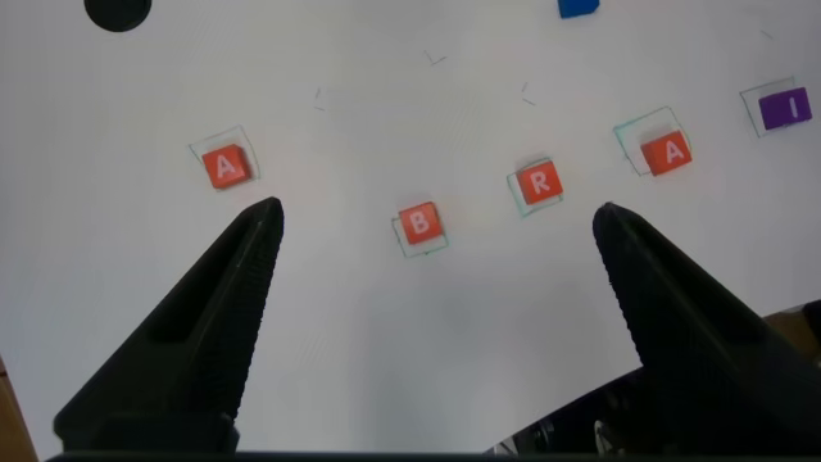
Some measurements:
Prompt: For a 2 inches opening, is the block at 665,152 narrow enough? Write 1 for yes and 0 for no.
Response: 1

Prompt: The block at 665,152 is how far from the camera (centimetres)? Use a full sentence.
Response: The estimated depth of the block at 665,152 from the camera is 35.6 centimetres.

